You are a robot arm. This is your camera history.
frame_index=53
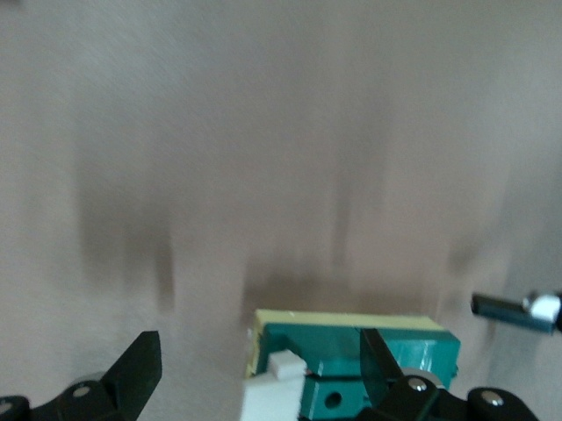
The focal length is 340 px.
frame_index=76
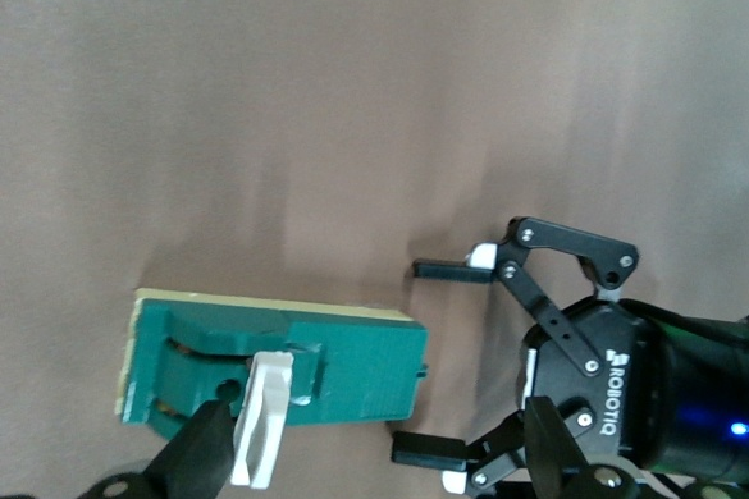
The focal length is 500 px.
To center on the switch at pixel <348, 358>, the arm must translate left.
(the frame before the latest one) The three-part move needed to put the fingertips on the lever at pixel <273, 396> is 6 millimetres to the right, 18 millimetres down and 19 millimetres back.
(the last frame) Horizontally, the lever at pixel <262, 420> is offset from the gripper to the left.
